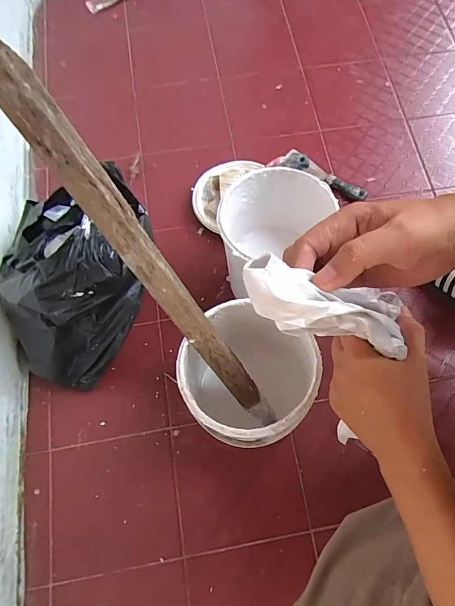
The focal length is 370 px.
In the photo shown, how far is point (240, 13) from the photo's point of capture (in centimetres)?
109.4

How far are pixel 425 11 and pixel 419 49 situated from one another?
151 mm

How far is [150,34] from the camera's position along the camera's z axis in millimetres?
1101

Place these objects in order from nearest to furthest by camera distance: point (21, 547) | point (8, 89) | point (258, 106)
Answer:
point (8, 89), point (21, 547), point (258, 106)

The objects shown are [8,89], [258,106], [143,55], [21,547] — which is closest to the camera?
[8,89]

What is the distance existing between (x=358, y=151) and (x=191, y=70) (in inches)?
18.41

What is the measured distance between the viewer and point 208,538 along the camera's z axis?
540 mm

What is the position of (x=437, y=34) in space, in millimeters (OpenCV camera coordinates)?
(544, -674, 1005)

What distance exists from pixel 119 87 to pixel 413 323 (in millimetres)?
988

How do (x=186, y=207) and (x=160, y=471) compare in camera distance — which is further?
(x=186, y=207)

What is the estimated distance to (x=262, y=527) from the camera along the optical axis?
21.32 inches

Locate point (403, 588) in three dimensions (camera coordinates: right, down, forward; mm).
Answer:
(158, 256, 284)

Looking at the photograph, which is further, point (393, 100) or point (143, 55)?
point (143, 55)

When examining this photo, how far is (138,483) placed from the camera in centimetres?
59.2

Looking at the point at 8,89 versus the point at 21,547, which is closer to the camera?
the point at 8,89

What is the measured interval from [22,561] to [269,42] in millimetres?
1239

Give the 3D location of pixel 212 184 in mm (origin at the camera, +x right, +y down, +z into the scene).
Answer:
(-23, -232, 814)

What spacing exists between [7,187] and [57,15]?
638 mm

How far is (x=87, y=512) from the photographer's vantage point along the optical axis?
580 mm

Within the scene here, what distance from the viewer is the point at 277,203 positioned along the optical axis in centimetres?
66.8

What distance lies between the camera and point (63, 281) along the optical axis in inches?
21.68

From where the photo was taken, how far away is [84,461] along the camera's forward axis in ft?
2.019

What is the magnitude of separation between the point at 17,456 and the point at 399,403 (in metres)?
0.622
